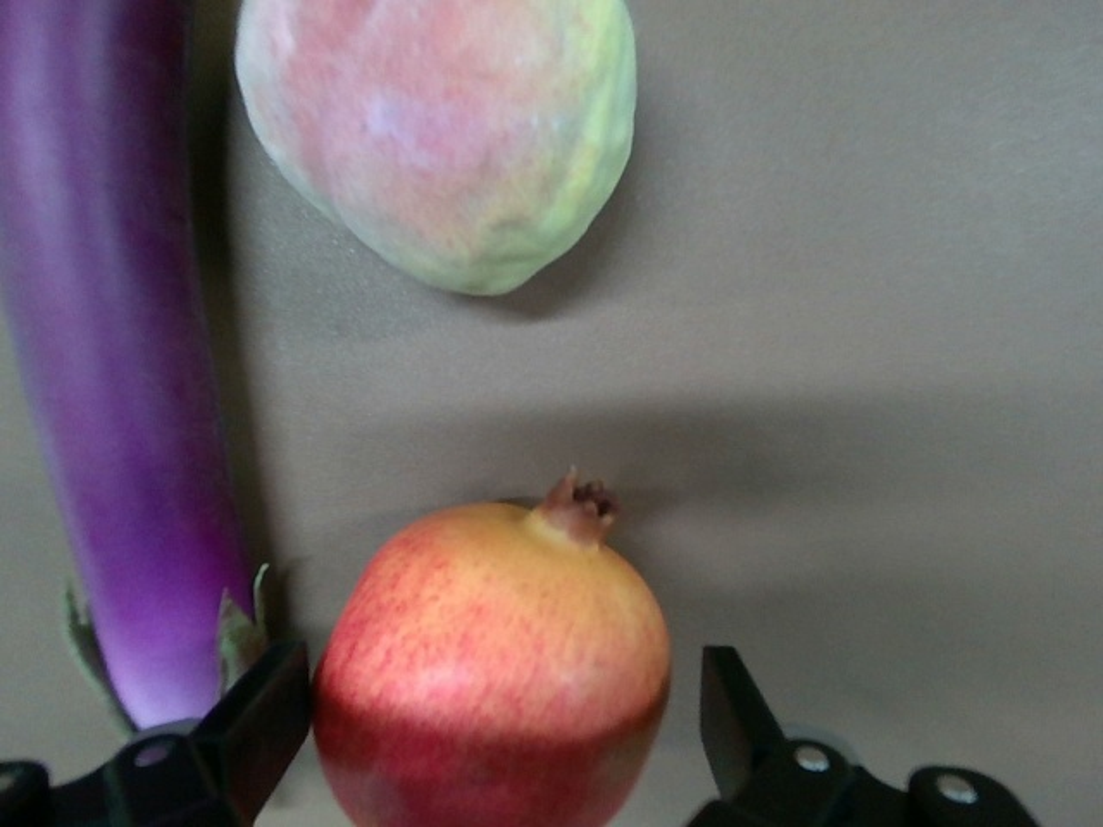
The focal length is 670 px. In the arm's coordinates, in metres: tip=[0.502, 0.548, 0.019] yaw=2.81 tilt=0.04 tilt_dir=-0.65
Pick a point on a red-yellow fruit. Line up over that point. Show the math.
Red-yellow fruit: pixel (492, 664)
Where the gripper would land: (512, 659)
Offset right in the image: about 0.000 m
Offset up in the image: about 0.018 m
Image right, in the arm's axes = (cos(yaw), sin(yaw)) = (cos(2.81), sin(2.81)) = (-0.946, 0.326)
Image up, in the arm's axes = (-sin(yaw), cos(yaw)) = (-0.326, -0.946)
Move = offset right * image right + offset up * image up = 0.000 * (-0.946, 0.326) + 0.018 * (-0.326, -0.946) = (-0.006, -0.017) m
New position = tip + move = (0.502, 0.548) + (-0.006, -0.017) = (0.496, 0.531) m
Length of the move = sqrt((-0.006)^2 + (-0.017)^2) = 0.018 m
Already lined up (within 0.02 m)? 0.018 < 0.02, so yes
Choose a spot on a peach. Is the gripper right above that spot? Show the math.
Peach: pixel (440, 130)
Where the gripper would land: (512, 659)
Offset right in the image: about -0.007 m
Offset up in the image: about 0.113 m
Image right, in the arm's axes = (cos(yaw), sin(yaw)) = (cos(2.81), sin(2.81)) = (-0.946, 0.326)
Image up, in the arm's axes = (-sin(yaw), cos(yaw)) = (-0.326, -0.946)
Move = offset right * image right + offset up * image up = -0.007 * (-0.946, 0.326) + 0.113 * (-0.326, -0.946) = (-0.030, -0.109) m
New position = tip + move = (0.502, 0.548) + (-0.030, -0.109) = (0.472, 0.439) m
Length of the move = sqrt((-0.030)^2 + (-0.109)^2) = 0.113 m
Lined up (within 0.02 m)? 0.113 >= 0.02, so no
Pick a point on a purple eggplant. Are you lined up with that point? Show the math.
Purple eggplant: pixel (114, 379)
Where the gripper would land: (512, 659)
Offset right in the image: about -0.084 m
Offset up in the image: about 0.070 m
Image right, in the arm's axes = (cos(yaw), sin(yaw)) = (cos(2.81), sin(2.81)) = (-0.946, 0.326)
Image up, in the arm's axes = (-sin(yaw), cos(yaw)) = (-0.326, -0.946)
Move = offset right * image right + offset up * image up = -0.084 * (-0.946, 0.326) + 0.070 * (-0.326, -0.946) = (0.057, -0.094) m
New position = tip + move = (0.502, 0.548) + (0.057, -0.094) = (0.559, 0.454) m
Length of the move = sqrt(0.057^2 + (-0.094)^2) = 0.110 m
Lined up (within 0.02 m)? 0.110 >= 0.02, so no
